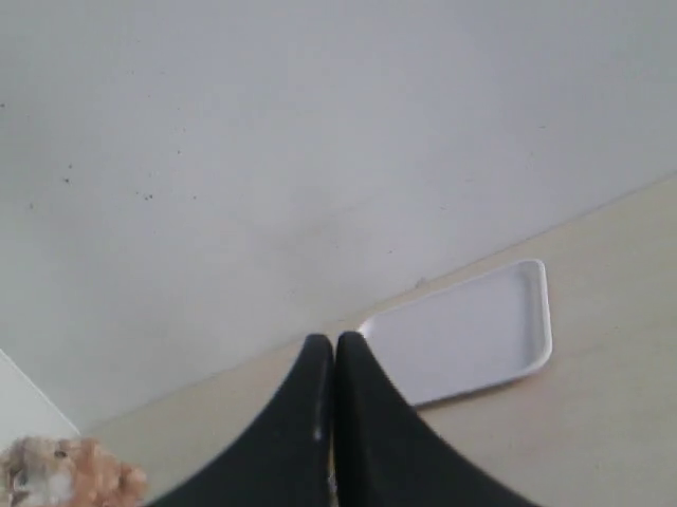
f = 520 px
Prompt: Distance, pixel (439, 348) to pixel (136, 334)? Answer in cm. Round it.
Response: The distance is about 50 cm.

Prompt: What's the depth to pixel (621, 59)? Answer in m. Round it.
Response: The depth is 0.55 m.

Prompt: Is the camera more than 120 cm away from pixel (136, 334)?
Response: No

